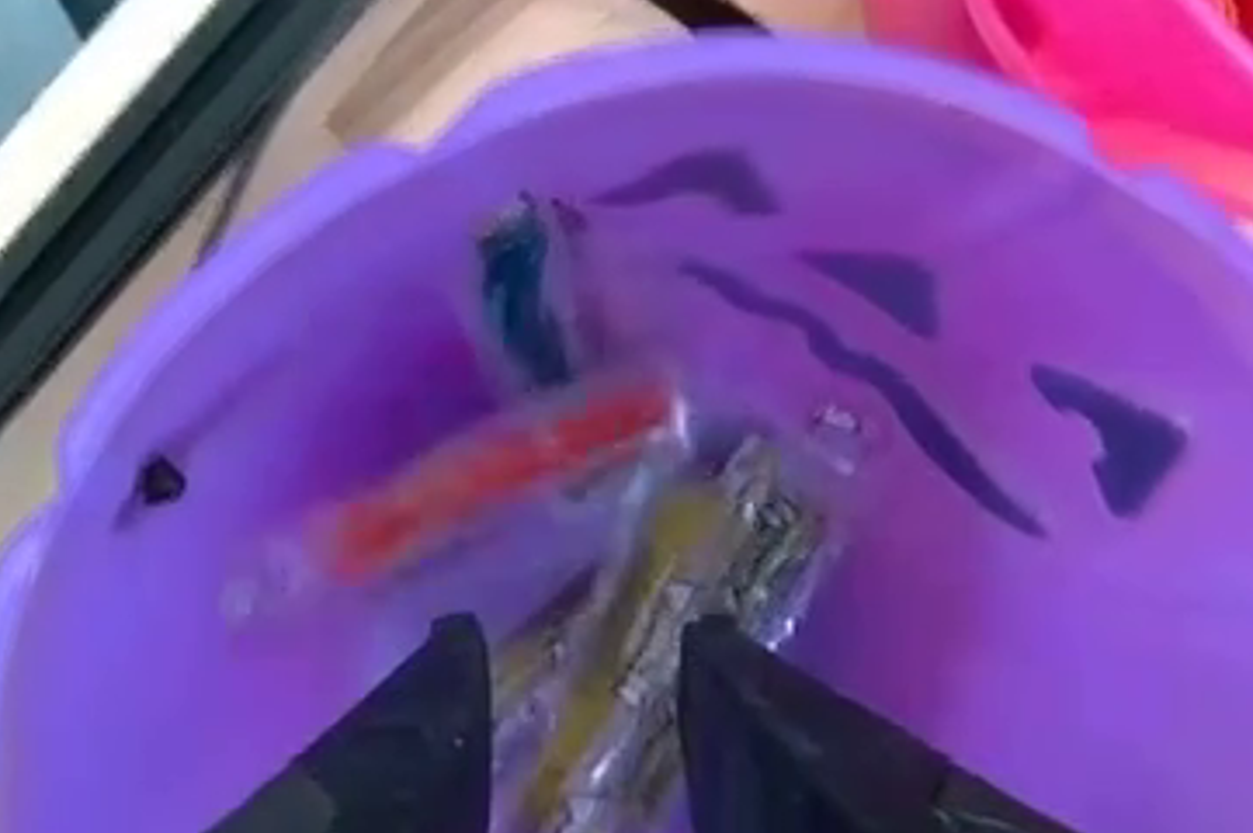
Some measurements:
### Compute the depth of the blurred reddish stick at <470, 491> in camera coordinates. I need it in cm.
23.3 cm, roughly.

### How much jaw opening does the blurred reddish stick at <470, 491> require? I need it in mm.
Maybe 17 mm.

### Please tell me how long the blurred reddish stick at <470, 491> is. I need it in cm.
8.3 cm or so.

